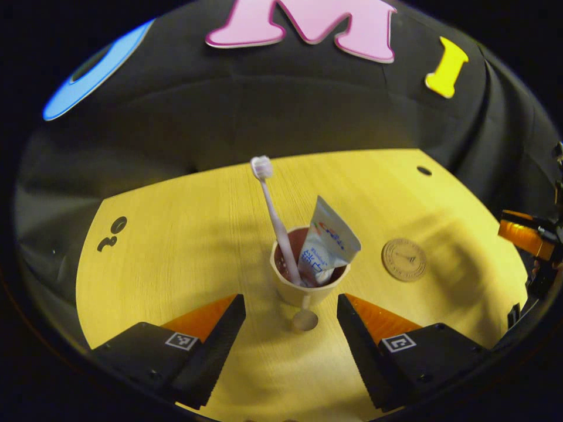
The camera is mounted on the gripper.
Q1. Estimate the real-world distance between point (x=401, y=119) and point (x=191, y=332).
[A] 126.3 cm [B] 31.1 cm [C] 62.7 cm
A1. [C]

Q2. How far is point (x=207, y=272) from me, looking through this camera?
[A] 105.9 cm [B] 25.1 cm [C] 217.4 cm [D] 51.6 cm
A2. [B]

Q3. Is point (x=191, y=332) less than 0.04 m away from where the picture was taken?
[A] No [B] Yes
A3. [A]

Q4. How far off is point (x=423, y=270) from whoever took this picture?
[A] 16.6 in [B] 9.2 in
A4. [B]

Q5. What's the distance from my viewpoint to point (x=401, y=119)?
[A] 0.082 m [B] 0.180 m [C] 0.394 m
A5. [C]

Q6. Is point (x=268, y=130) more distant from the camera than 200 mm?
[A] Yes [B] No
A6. [A]

